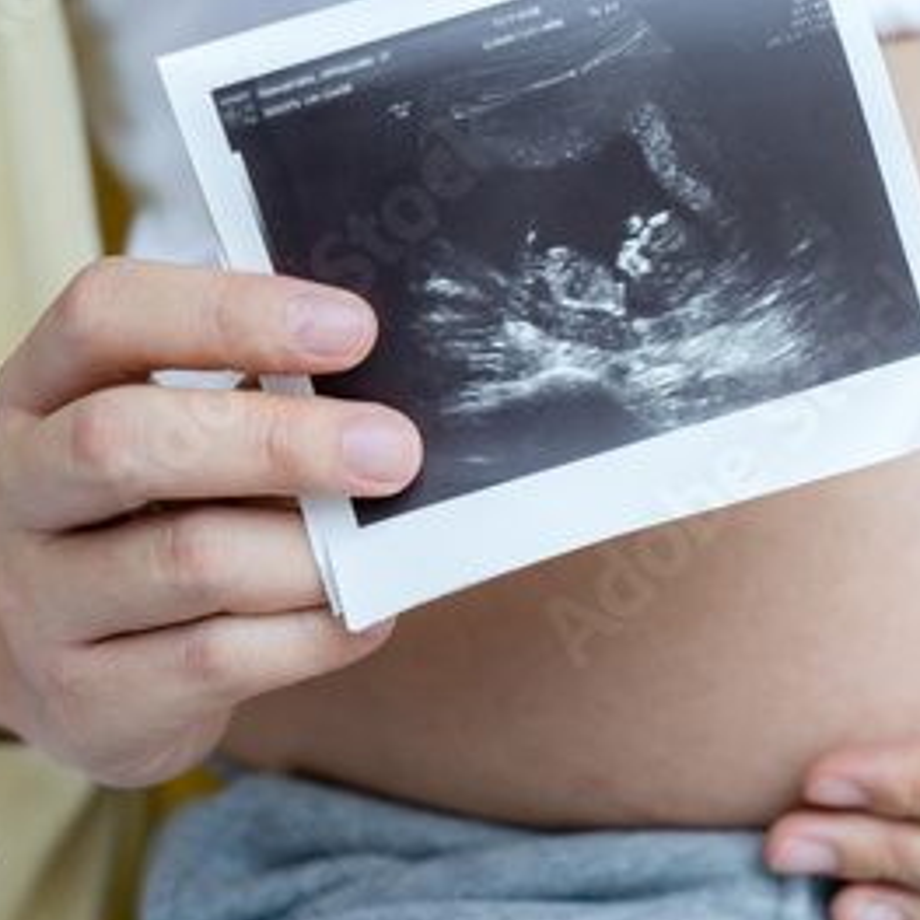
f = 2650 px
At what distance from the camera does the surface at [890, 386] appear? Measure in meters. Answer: It's 0.433 meters away.
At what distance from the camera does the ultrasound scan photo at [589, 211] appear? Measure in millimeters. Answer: Looks like 432 millimeters.
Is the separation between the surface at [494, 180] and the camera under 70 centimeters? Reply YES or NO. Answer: YES
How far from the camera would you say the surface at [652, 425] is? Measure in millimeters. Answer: 426 millimeters, roughly.
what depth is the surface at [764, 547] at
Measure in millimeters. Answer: 490 millimeters from the camera.
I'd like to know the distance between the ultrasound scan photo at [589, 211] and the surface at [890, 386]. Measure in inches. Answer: 2.2 inches
